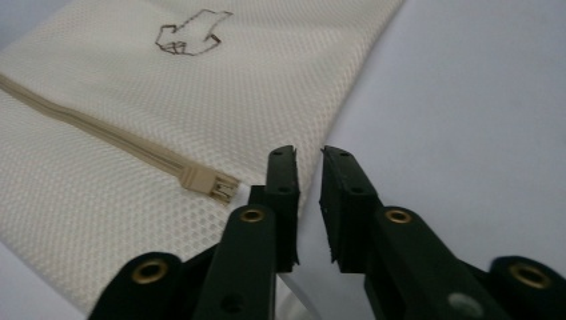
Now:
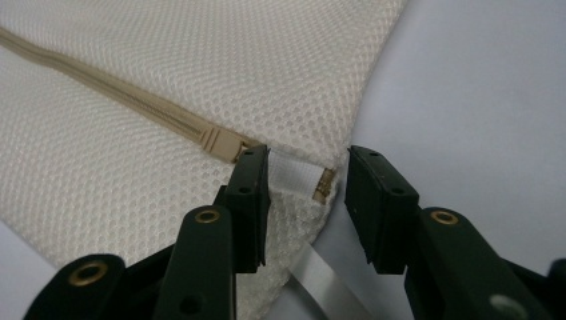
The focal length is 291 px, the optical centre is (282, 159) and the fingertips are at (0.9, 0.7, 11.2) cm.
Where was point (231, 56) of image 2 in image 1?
[216, 113]
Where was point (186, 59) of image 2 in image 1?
[178, 114]
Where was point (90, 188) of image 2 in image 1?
[93, 225]
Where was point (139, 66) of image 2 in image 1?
[141, 120]
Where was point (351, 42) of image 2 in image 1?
[314, 104]
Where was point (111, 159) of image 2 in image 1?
[110, 198]
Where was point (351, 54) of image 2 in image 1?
[314, 114]
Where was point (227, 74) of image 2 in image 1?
[212, 126]
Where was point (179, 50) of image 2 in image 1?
[174, 107]
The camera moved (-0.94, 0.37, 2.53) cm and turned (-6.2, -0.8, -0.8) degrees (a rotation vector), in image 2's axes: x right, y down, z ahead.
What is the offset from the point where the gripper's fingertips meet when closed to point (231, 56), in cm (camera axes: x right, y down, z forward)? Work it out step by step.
In image 1: (216, 113)
Lens distortion: small
With the camera's turn undone = (216, 113) rotated by (6.2, 0.8, 0.8) degrees = (220, 79)
Shift in y = 79 - 56 = 23 px
Pixels from centre = 79 - 159 = -80 px
Depth = (focal length × move down - pixels from centre × move ahead) / shift = (291 × 0.37 - (-80) × 2.53) / 23 = (107.67 - (-202.4)) / 23 = 310.07 / 23 = 13.5 cm
Right of the camera = (x - centre x) × depth / focal length = (231 - 282) × 13.5 / 291 = -2.4 cm
Down from the camera = (y - centre y) × depth / focal length = (56 - 159) × 13.5 / 291 = -4.8 cm
Offset = (right, down, depth) - fingertips = (-2.4, -4.8, 13.5) - (0.9, 0.7, 11.2) = (-3.3, -5.5, 2.3) cm
Between the fingers? no
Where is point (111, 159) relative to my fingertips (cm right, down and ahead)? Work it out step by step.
In image 1: (110, 198)
Lens distortion: small
With the camera's turn undone = (110, 198) rotated by (6.2, 0.8, 0.8) degrees = (116, 164)
Shift in x = 116 - 111 = 5 px, too small to triangulate
Depth by eye ≈ 11.6 cm
Right of the camera = (x - centre x) × depth / focal length = (111 - 282) × 11.6 / 291 = -6.8 cm
Down from the camera = (y - centre y) × depth / focal length = (159 - 159) × 11.6 / 291 = 0.0 cm
Offset = (right, down, depth) - fingertips = (-6.8, 0.0, 11.6) - (0.9, 0.7, 11.2) = (-7.7, -0.7, 0.4) cm
Between the fingers? no
